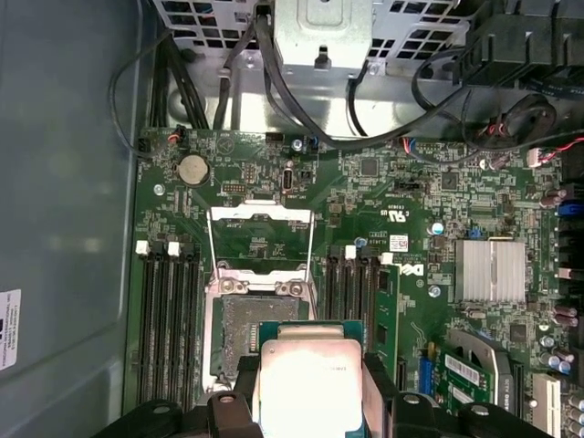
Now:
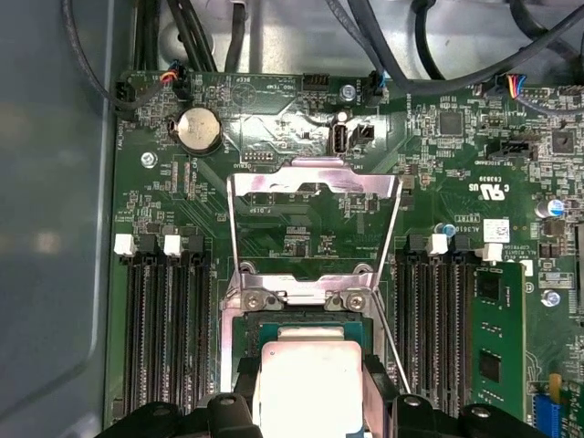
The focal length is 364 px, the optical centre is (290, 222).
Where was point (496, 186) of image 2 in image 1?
[400, 212]
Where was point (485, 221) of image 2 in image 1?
[391, 236]
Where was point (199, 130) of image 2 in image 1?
[193, 170]
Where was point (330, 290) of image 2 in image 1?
[279, 281]
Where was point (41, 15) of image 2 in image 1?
[98, 109]
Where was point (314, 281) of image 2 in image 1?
[267, 275]
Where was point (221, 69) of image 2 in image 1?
[210, 124]
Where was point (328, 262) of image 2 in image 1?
[279, 262]
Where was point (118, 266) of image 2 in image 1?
[137, 261]
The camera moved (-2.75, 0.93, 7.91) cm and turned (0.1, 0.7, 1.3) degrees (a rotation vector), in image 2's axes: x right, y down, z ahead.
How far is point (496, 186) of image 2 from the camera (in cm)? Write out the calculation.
In image 1: (400, 212)
Lens distortion: small
Corrected for the turn = (400, 212) rotated by (-0.1, -0.7, -1.3) degrees = (395, 210)
Disparity in x = 395 − 496 = -101 px
Pixels from centre = 395 − 290 = 105 px
Depth = (focal length × move right − pixels from centre × move ahead) ÷ disparity = (364 × (-2.75) − 105 × 7.91) ÷ (-101) = (-1001 − 830.55) ÷ (-101) = -1831.55 ÷ (-101) = 18.1 cm
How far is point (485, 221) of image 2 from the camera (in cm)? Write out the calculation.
In image 1: (391, 236)
Lens distortion: small
Corrected for the turn = (391, 236) rotated by (-0.1, -0.7, -1.3) degrees = (387, 234)
Disparity in x = 387 − 485 = -98 px
Pixels from centre = 387 − 290 = 97 px
Depth = (focal length × move right − pixels from centre × move ahead) ÷ disparity = (364 × (-2.75) − 97 × 7.91) ÷ (-98) = (-1001 − 767.27) ÷ (-98) = -1768.27 ÷ (-98) = 18.0 cm
